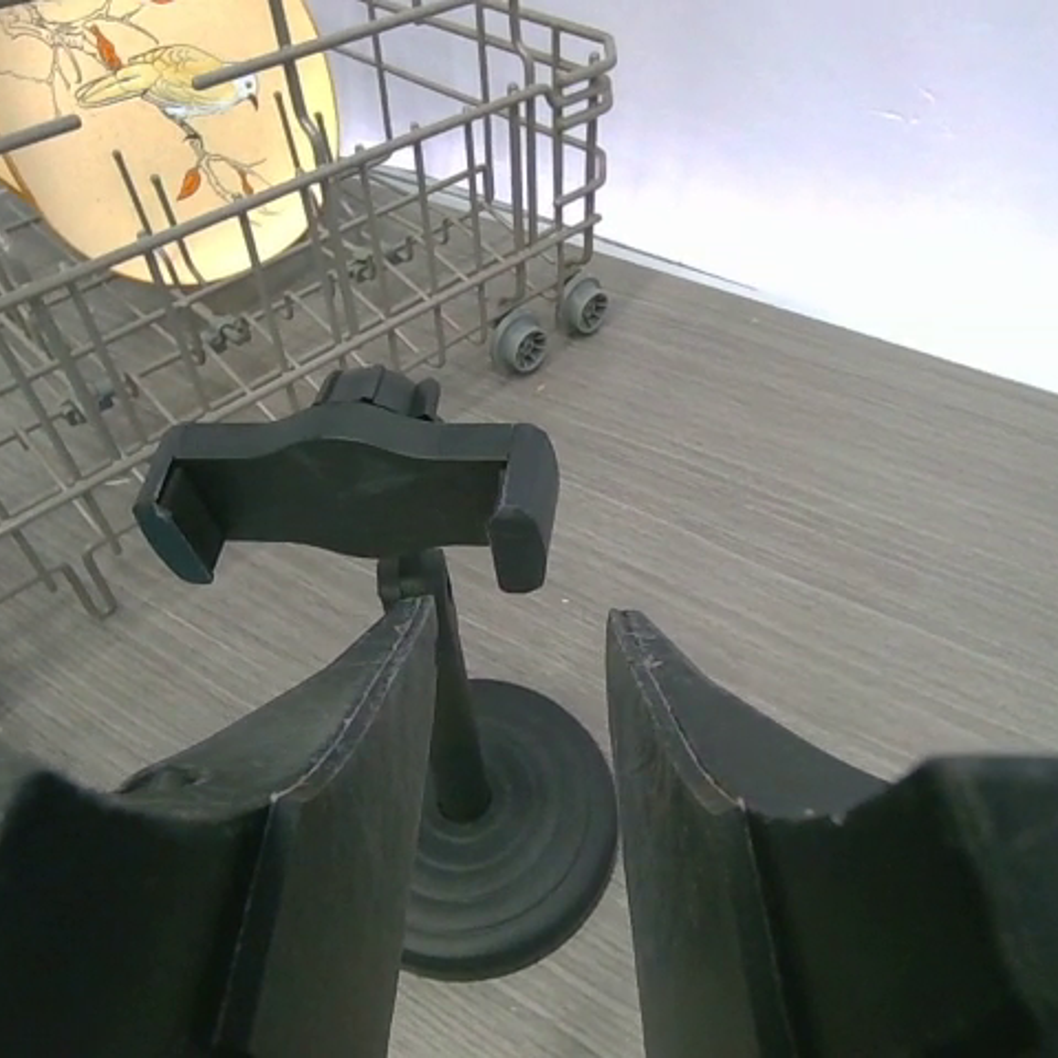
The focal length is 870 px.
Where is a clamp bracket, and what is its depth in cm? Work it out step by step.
Position in the image: (342, 490)
Opposite edges: (151, 471), (559, 482)
Size in the image = √((559 - 151)² + (482 - 471)²) = 408 px
Actual size ≈ 7.7 cm
Distance from the camera = focal length · actual size / size in the image = 870 · 7.7 / 408 = 16.4 cm
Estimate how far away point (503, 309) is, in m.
0.488
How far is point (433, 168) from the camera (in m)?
0.661
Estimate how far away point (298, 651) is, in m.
0.380
